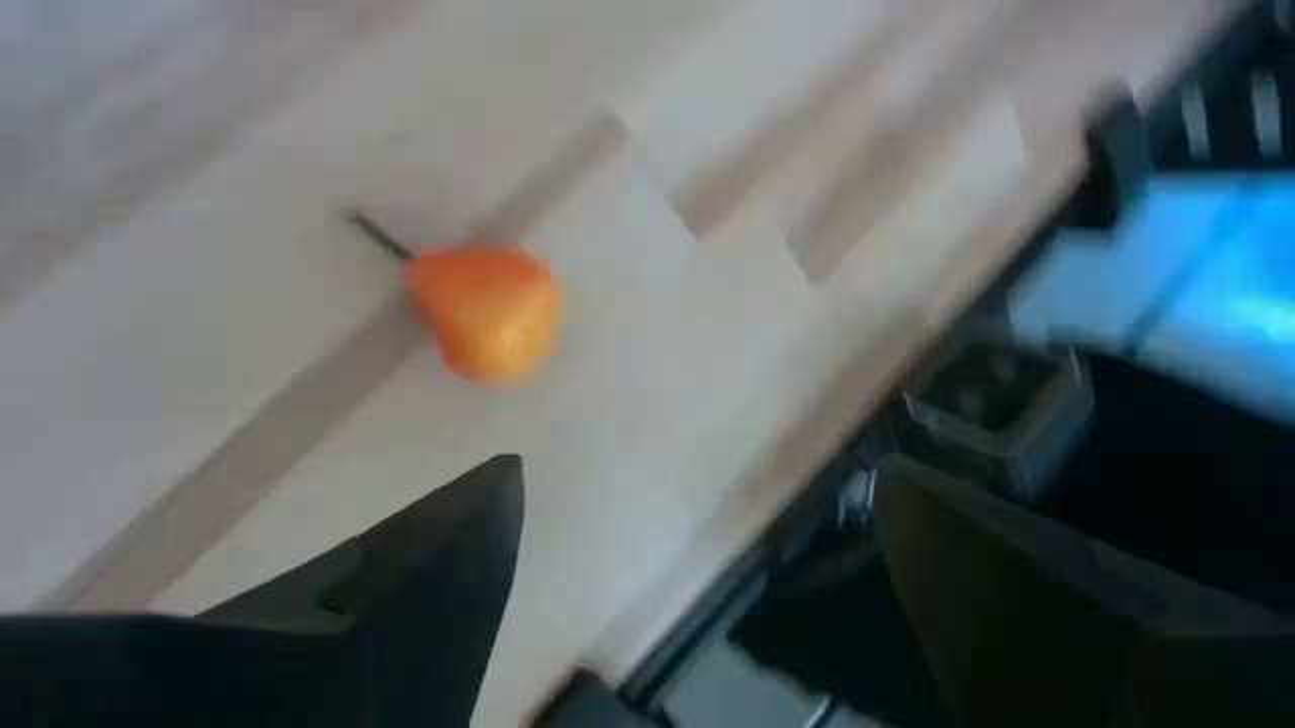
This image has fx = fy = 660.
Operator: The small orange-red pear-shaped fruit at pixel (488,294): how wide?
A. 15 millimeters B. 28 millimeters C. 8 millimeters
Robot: B
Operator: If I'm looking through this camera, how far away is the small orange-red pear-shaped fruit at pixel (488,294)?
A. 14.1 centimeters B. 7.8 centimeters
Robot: A
